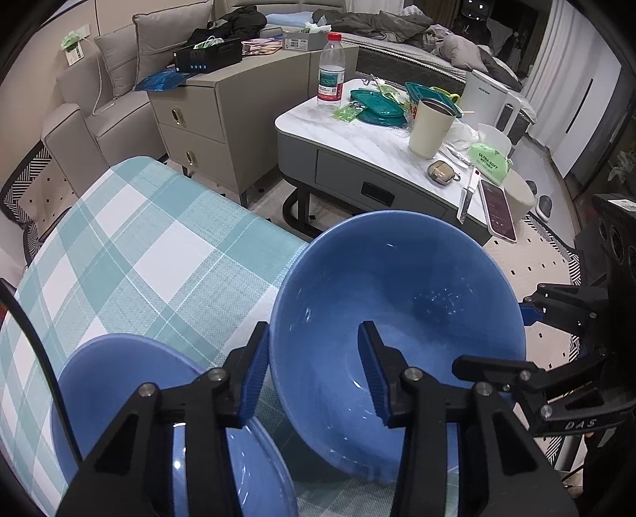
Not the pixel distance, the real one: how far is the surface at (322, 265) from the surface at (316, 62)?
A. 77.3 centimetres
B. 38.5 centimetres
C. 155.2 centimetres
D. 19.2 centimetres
A. 77.3 centimetres
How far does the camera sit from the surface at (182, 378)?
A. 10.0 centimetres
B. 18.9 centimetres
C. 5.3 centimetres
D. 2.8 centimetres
A. 10.0 centimetres
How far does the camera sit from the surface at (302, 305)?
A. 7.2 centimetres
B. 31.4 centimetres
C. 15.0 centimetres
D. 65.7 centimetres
C. 15.0 centimetres
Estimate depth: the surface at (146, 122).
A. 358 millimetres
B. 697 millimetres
B. 697 millimetres
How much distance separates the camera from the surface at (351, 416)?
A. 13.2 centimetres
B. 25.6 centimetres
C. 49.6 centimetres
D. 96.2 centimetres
A. 13.2 centimetres
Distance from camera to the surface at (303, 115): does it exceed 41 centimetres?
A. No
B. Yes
B. Yes
